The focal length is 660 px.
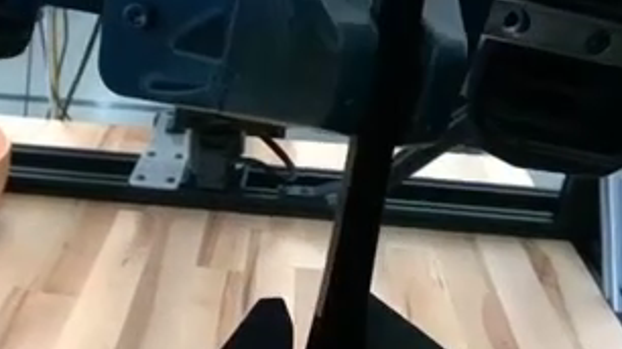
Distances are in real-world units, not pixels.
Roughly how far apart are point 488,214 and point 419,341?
2.007ft

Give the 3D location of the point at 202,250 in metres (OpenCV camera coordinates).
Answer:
(-0.101, 0.070, 0.594)

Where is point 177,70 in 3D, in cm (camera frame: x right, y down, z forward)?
(-2.6, -2.0, 12.4)

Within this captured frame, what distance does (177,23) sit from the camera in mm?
121

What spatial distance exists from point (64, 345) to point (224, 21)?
1.352 feet

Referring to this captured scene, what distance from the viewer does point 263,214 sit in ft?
2.165

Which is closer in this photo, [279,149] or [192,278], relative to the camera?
[192,278]

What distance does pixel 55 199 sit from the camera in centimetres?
64.0

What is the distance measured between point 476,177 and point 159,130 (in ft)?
1.197

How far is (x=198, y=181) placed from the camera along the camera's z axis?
26.04 inches

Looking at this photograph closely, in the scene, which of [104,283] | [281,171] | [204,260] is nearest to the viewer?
[104,283]

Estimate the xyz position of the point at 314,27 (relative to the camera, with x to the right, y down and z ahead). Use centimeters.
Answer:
(0.0, -1.9, 8.6)

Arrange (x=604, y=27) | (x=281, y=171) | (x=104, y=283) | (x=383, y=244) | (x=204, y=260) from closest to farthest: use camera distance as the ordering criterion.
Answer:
(x=604, y=27) → (x=104, y=283) → (x=204, y=260) → (x=383, y=244) → (x=281, y=171)

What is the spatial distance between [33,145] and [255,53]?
694mm

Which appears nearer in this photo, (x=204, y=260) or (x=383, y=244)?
(x=204, y=260)

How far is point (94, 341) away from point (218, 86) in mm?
414

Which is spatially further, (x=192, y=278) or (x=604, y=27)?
(x=192, y=278)

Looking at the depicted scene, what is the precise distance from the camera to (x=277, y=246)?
61.5cm

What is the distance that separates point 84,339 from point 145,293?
7.1cm

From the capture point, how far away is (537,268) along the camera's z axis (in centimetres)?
63.1

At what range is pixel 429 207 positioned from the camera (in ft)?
2.212

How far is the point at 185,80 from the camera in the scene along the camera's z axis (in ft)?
0.407

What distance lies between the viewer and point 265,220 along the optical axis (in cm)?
65.3
